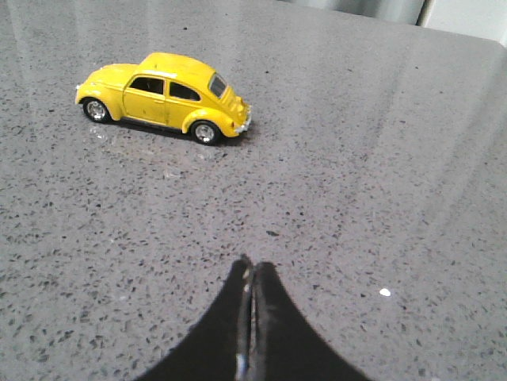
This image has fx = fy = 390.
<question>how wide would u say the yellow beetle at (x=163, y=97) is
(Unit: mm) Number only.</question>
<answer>46</answer>
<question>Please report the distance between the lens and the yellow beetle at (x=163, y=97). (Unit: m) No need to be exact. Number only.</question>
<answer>0.23</answer>
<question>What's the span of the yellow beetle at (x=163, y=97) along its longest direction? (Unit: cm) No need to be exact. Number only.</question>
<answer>11</answer>
